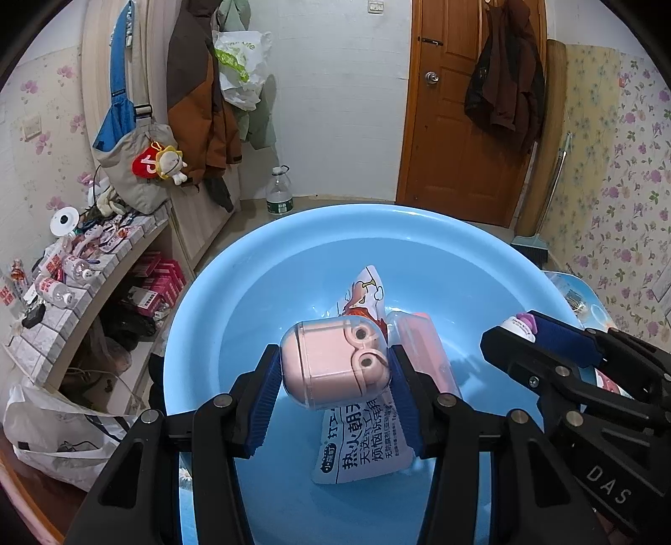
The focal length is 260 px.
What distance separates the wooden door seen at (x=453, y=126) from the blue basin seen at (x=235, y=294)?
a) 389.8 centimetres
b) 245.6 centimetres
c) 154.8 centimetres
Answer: c
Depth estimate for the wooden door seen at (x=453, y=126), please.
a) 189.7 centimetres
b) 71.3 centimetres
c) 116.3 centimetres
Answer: c
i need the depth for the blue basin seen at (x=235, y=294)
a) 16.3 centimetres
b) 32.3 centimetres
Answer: a
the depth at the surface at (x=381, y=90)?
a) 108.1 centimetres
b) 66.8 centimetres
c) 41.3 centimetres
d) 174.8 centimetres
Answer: a
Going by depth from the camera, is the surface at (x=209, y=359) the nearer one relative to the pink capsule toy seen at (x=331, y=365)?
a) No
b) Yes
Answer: a
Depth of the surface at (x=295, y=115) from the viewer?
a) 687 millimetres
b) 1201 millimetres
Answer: b
